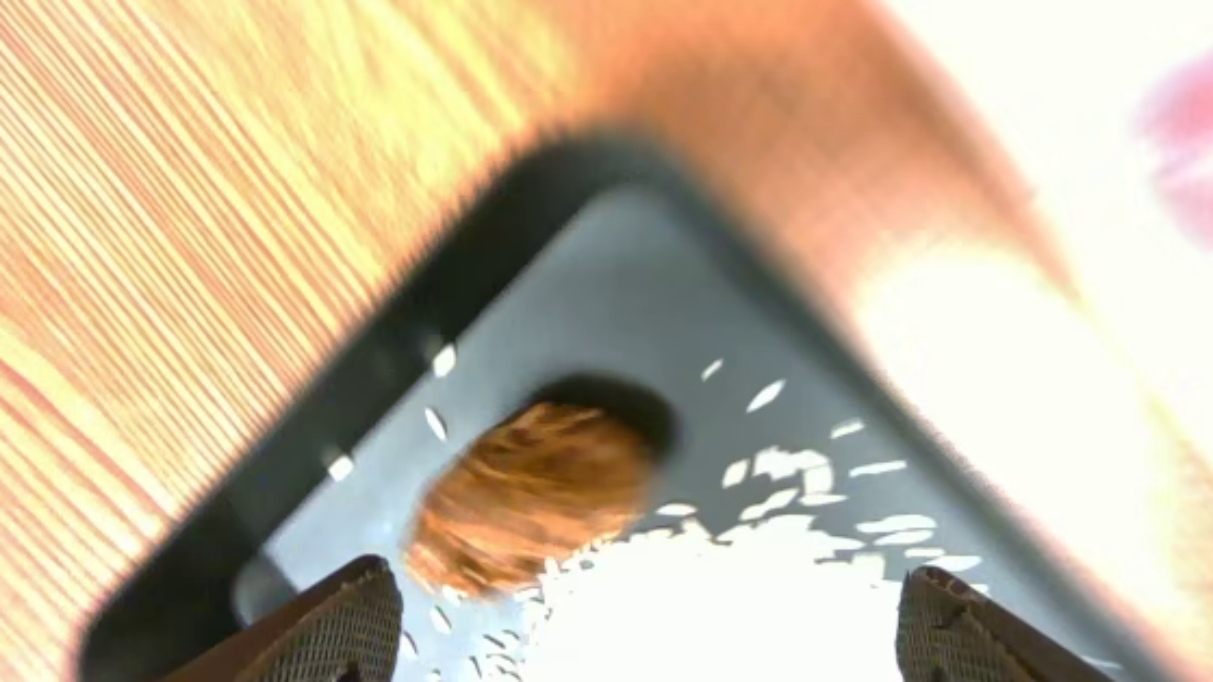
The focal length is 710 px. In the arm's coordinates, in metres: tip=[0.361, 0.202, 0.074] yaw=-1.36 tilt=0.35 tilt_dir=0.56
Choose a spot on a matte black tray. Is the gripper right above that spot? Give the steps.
Matte black tray: pixel (593, 276)
Spot straight below the gripper: (685, 447)
Gap right in the picture ≈ -0.022 m
Gap up in the picture ≈ 0.041 m
Picture right, in the arm's axes = (cos(yaw), sin(yaw)) = (cos(-1.36), sin(-1.36)) = (0.209, -0.978)
Picture up, in the arm's axes = (-sin(yaw), cos(yaw)) = (0.978, 0.209)
Move = gap right · picture right + gap up · picture up = -0.022 · (0.209, -0.978) + 0.041 · (0.978, 0.209) = (0.036, 0.030) m
Target = tip + move = (0.361, 0.202) + (0.036, 0.030) = (0.397, 0.232) m
Length of the move = √(0.036² + 0.030²) = 0.047 m
Lined up (within 0.02 m)? 0.047 ≥ 0.02, so no
